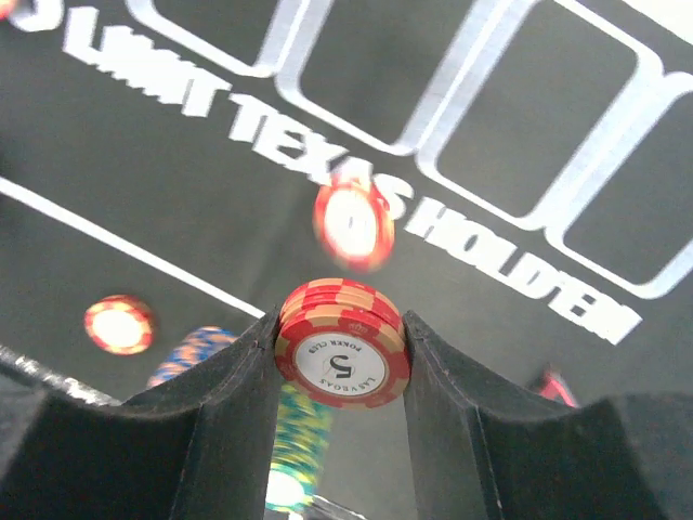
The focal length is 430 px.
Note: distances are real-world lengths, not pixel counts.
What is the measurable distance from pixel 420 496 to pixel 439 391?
4.0 centimetres

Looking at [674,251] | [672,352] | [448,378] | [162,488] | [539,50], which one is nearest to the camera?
[162,488]

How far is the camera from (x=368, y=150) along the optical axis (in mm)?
217

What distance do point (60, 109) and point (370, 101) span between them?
169 mm

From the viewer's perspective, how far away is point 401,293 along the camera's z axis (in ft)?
0.819

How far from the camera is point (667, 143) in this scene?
0.200 meters

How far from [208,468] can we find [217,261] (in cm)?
20.1

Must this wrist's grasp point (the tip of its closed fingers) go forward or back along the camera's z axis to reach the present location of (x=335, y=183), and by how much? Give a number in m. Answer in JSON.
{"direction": "forward", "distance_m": 0.077}

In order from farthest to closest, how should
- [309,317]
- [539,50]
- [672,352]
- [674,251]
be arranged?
[672,352] > [674,251] > [539,50] > [309,317]

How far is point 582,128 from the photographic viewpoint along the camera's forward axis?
7.92 inches

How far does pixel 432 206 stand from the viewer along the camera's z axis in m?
0.226

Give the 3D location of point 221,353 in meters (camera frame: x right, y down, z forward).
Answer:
(-0.030, 0.021, 0.102)

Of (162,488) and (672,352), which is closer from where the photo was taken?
(162,488)

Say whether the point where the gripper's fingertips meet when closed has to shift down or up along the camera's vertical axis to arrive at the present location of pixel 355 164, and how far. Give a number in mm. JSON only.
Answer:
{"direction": "up", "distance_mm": 72}

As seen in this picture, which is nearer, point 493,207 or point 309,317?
point 309,317

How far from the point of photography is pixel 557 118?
0.659 feet

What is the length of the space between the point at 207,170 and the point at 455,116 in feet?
0.438

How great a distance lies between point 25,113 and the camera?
0.231 meters

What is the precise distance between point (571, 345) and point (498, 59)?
16.6 cm

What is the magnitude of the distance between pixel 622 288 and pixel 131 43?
0.945ft

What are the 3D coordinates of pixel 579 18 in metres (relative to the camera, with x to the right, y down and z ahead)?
(0.102, -0.107, 0.183)

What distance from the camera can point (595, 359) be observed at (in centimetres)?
25.3

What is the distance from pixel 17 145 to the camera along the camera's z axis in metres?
0.240

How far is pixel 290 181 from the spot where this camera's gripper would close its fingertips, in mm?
107

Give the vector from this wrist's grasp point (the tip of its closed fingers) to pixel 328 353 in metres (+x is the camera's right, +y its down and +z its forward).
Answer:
(-0.004, 0.007, -0.020)

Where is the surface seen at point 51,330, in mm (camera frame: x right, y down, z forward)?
(-208, 47, 295)

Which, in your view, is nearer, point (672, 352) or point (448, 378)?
point (448, 378)
